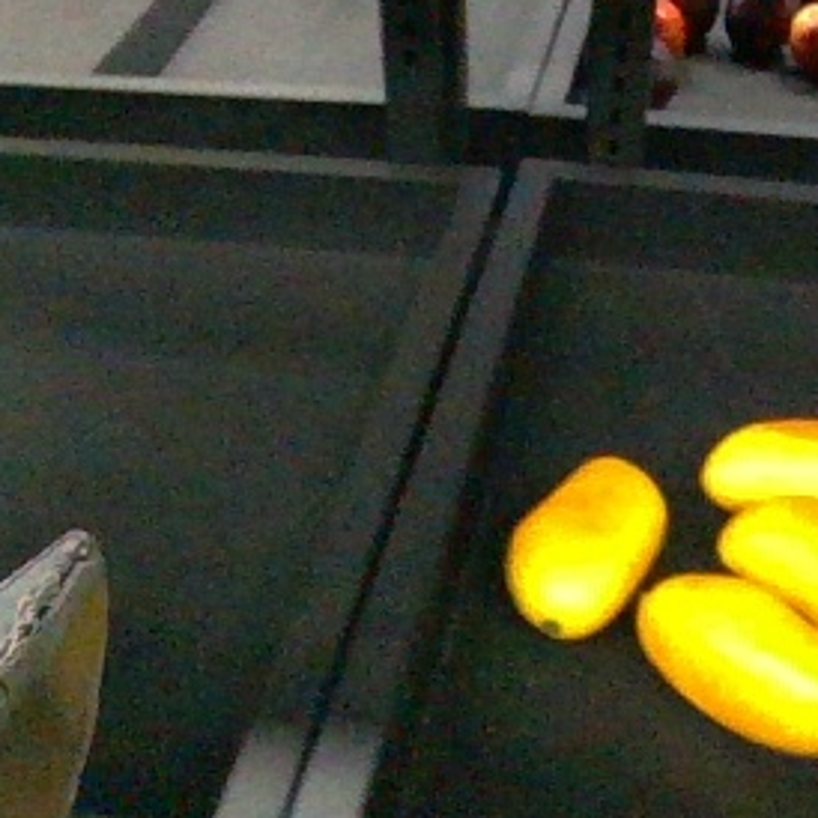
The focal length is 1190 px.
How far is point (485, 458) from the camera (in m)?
0.65
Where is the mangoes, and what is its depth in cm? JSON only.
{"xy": [756, 664], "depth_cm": 52.1}
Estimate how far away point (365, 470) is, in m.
0.58
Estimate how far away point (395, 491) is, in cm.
57.7
